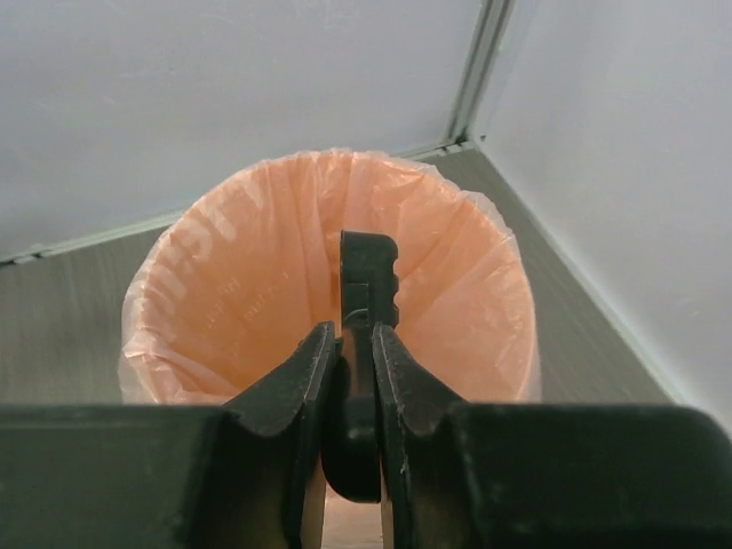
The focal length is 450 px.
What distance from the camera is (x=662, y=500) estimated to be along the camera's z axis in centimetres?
2.9

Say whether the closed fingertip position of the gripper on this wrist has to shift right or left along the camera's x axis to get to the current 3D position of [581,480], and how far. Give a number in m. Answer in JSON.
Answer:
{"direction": "right", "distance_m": 0.017}

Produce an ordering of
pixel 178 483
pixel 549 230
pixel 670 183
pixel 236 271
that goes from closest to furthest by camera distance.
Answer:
pixel 178 483
pixel 236 271
pixel 670 183
pixel 549 230

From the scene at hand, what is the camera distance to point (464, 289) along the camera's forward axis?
1.005 ft

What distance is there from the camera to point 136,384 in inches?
9.34

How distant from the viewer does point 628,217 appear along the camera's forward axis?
1.700 feet

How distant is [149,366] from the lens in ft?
0.762

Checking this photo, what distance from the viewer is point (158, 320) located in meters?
0.254

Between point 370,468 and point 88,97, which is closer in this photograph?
point 370,468

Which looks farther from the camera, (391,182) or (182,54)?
(182,54)

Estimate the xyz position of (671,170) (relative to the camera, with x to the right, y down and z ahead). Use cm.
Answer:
(32.0, -11.1, 45.5)

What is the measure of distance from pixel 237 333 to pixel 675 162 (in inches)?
17.92

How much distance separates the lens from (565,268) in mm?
602

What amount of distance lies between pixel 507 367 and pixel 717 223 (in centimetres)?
33.4

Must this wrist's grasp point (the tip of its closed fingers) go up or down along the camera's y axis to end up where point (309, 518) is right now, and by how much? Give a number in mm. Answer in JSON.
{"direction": "down", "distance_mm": 23}

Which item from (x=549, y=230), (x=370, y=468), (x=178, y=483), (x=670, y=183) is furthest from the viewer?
(x=549, y=230)

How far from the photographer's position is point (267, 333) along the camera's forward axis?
362 millimetres

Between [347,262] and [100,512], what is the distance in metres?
0.174

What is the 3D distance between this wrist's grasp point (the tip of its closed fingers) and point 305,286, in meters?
0.240

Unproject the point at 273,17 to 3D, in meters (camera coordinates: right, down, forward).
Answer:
(-0.095, -0.291, 0.495)

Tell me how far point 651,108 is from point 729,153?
8.9 cm

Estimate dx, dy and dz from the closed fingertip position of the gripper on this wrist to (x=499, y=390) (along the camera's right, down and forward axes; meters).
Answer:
(0.079, 0.043, 0.096)

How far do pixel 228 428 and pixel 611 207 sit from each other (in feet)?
1.962

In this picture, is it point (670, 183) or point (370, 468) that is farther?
point (670, 183)

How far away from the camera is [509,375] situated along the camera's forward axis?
0.249m

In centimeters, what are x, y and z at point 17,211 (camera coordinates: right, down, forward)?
(-42.7, -8.6, 55.5)

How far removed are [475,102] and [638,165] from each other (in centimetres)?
29.0
